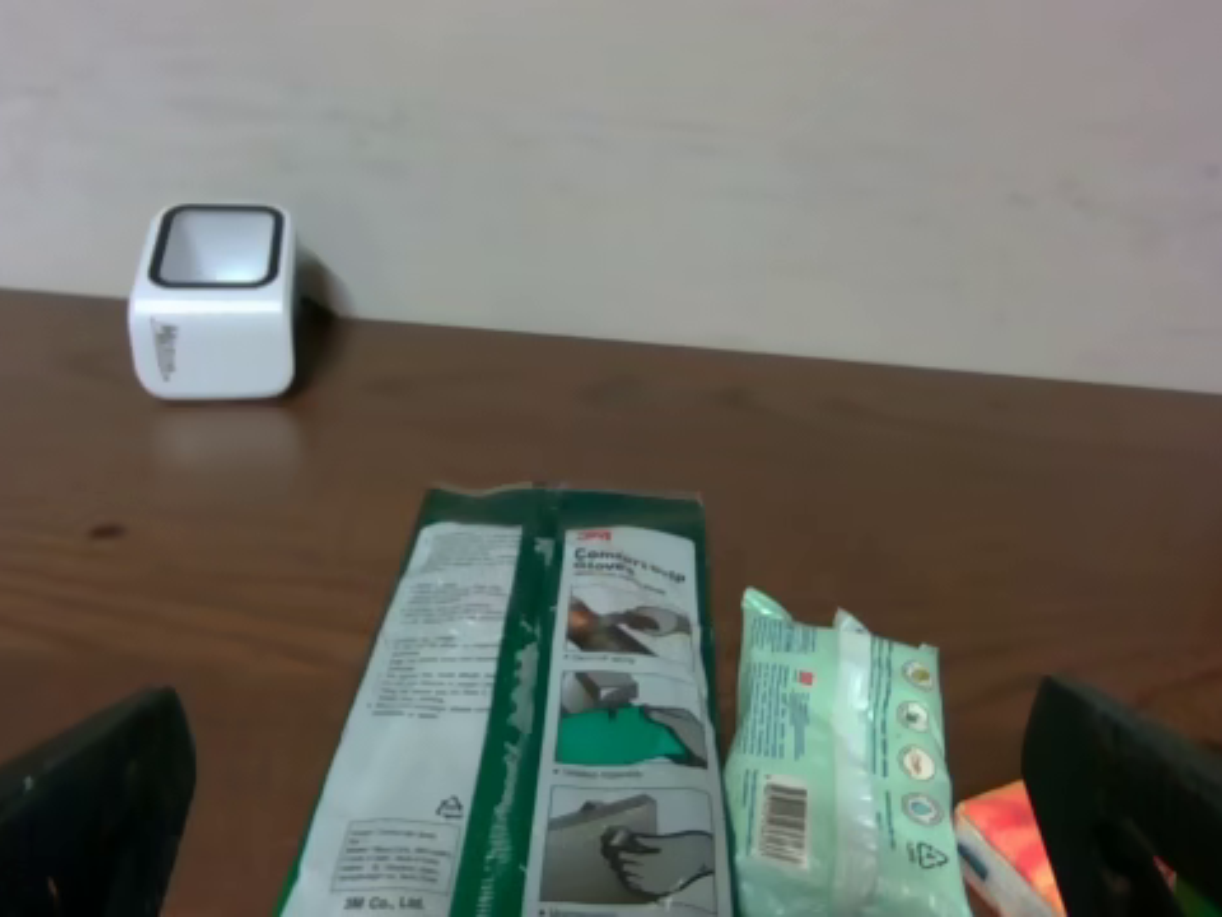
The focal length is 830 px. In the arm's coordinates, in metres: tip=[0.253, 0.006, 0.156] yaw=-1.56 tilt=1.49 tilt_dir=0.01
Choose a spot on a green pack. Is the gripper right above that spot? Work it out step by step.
Green pack: at (528, 739)
Spot straight below the gripper: below the picture
Gap right in the picture ≈ -0.016 m
Gap up in the picture ≈ 0.131 m
Picture right, in the arm's axes = (cos(yaw), sin(yaw)) = (cos(-1.56), sin(-1.56)) = (0.011, -1.000)
Picture up, in the arm's axes = (-sin(yaw), cos(yaw)) = (1.000, 0.011)
Move = gap right * picture right + gap up * picture up = -0.016 * (0.011, -1.000) + 0.131 * (1.000, 0.011) = (0.131, 0.017) m
Goal = tip + move = (0.253, 0.006) + (0.131, 0.017) = (0.384, 0.023) m
Length of the move = sqrt(0.131^2 + 0.017^2) = 0.132 m
Lined up (within 0.02 m)? 0.132 >= 0.02, so no
